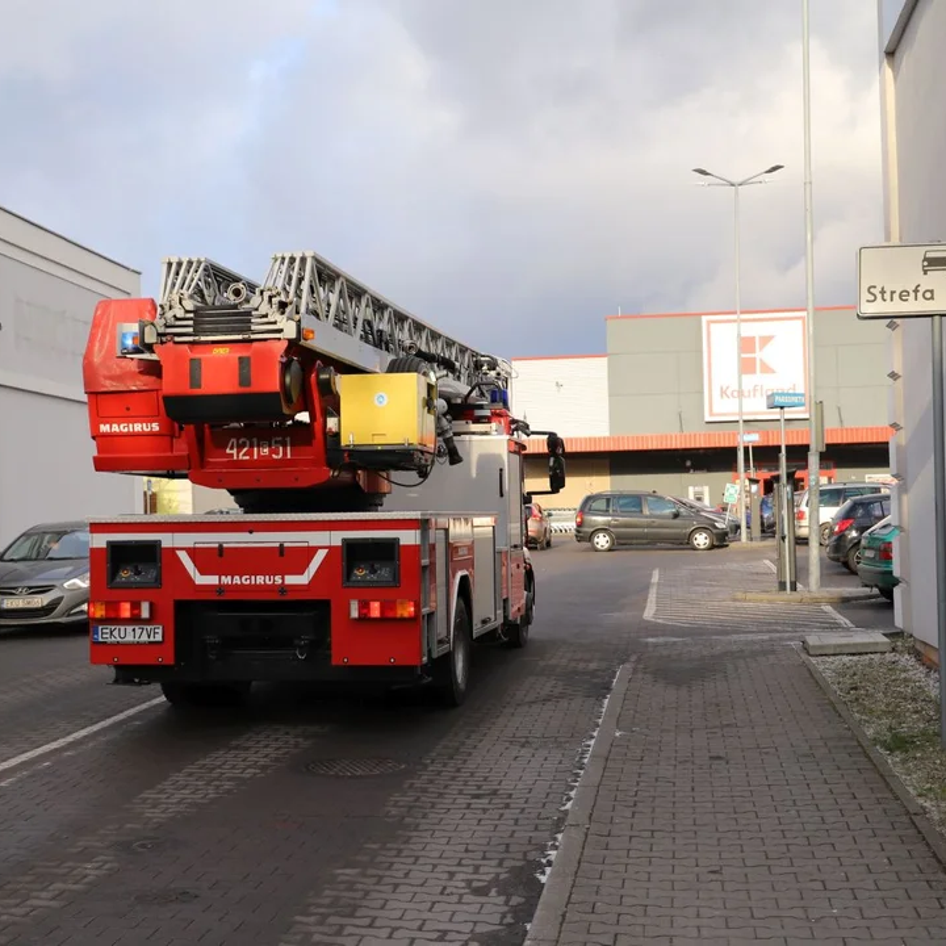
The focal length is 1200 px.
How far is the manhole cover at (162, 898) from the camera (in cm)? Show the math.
Edge pixels: (134, 900), (198, 895)
Physical span ≈ 27.7 cm
Span in pixels = √((198 − 134)² + (900 − 895)²) = 64 px
Distance = focal length × physical span / span in pixels = 1200 × 27.7 / 64 = 519.4 cm
